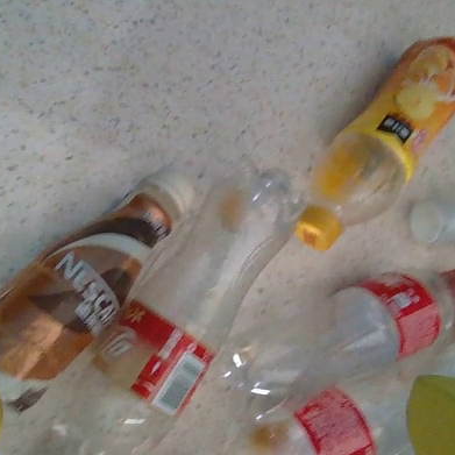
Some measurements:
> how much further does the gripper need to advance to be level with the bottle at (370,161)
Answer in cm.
23.9 cm
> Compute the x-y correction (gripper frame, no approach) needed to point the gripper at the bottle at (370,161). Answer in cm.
right: 11.7 cm and down: 2.8 cm
